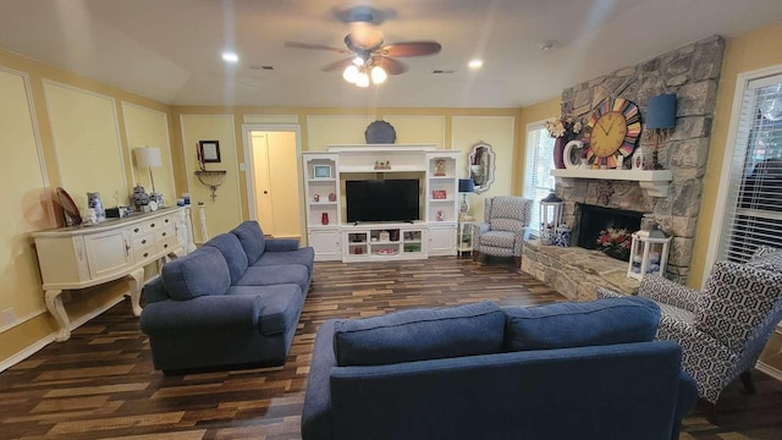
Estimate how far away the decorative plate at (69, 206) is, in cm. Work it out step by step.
Opposite edges: (61, 187), (76, 226)
Real size ≈ 40.4 cm
Apparent size = √((76 - 61)² + (226 - 187)²) = 42 px
Focal length ≈ 330 px
Distance from the camera = focal length × real size / apparent size = 330 × 40.4 / 42 = 317.4 cm
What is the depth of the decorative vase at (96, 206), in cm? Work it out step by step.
Opposite edges: (91, 192), (100, 221)
Real size ≈ 32.7 cm
Apparent size = √((100 - 91)² + (221 - 192)²) = 30 px
Distance from the camera = focal length × real size / apparent size = 330 × 32.7 / 30 = 359.7 cm
